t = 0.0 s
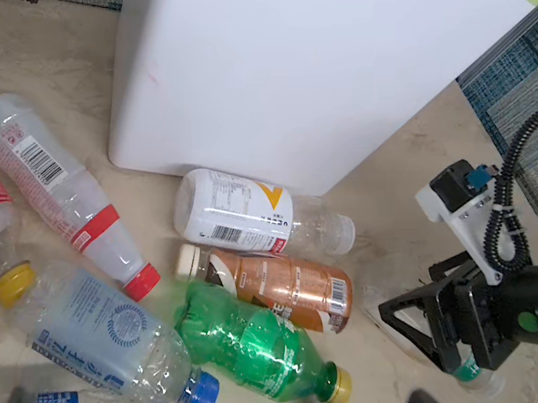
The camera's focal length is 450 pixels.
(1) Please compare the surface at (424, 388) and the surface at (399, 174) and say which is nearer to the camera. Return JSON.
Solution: {"estimate": "surface at (424, 388)"}
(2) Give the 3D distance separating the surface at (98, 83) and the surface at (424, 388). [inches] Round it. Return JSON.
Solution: {"estimate_in": 18}
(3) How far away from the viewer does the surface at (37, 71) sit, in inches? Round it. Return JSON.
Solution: {"estimate_in": 18}
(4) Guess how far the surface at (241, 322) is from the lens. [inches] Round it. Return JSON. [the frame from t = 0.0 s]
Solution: {"estimate_in": 15}
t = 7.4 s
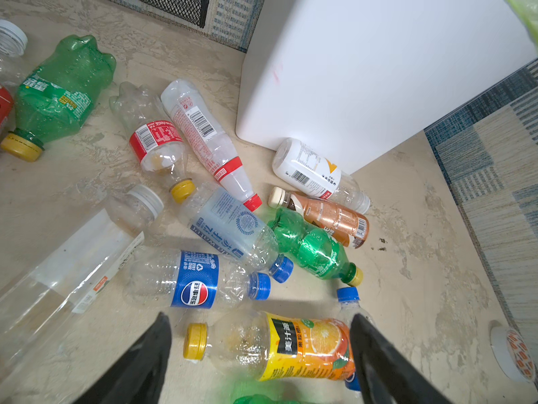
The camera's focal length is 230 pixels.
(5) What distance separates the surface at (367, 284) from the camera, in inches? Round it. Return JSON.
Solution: {"estimate_in": 16}
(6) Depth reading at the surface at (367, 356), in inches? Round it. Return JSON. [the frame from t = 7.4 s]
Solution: {"estimate_in": 3}
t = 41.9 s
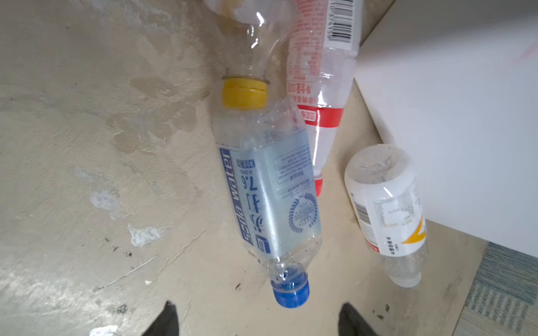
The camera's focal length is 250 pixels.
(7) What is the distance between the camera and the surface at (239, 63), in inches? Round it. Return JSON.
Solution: {"estimate_in": 6}
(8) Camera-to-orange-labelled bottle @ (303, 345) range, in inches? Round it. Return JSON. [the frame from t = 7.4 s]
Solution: {"estimate_in": 10}
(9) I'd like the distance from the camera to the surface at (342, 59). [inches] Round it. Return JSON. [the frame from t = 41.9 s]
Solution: {"estimate_in": 7}
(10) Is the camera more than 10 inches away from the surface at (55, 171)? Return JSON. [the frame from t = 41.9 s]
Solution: {"estimate": false}
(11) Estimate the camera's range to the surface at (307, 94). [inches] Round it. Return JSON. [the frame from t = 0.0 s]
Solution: {"estimate_in": 15}
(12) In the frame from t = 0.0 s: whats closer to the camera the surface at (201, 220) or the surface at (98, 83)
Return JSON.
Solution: {"estimate": "surface at (201, 220)"}
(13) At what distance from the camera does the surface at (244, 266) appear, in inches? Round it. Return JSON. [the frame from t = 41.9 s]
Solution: {"estimate_in": 9}
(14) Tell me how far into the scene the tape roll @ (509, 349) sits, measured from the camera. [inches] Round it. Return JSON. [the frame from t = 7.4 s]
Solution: {"estimate_in": 19}
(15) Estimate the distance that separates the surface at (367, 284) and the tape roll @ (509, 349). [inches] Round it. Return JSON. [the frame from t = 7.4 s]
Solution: {"estimate_in": 15}
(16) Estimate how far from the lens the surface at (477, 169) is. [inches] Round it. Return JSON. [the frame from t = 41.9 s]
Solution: {"estimate_in": 10}
